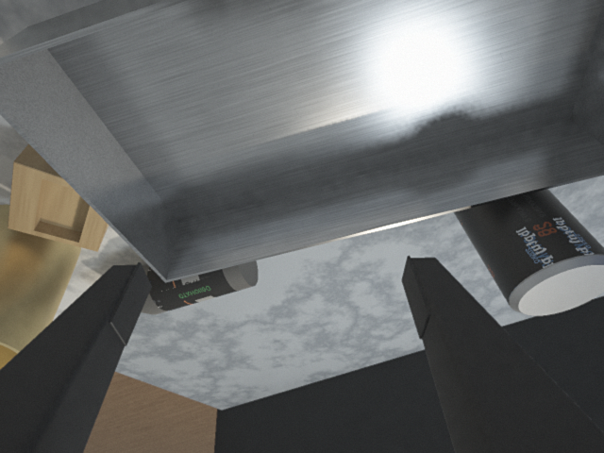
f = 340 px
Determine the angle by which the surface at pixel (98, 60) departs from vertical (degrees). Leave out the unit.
90
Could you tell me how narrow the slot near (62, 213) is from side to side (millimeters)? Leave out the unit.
30
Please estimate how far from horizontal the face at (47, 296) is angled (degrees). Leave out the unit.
89
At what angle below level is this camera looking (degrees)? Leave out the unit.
44
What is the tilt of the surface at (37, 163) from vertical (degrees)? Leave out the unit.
1
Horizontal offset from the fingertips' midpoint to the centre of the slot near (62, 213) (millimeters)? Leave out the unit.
172
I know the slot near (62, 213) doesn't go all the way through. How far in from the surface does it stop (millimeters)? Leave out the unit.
10
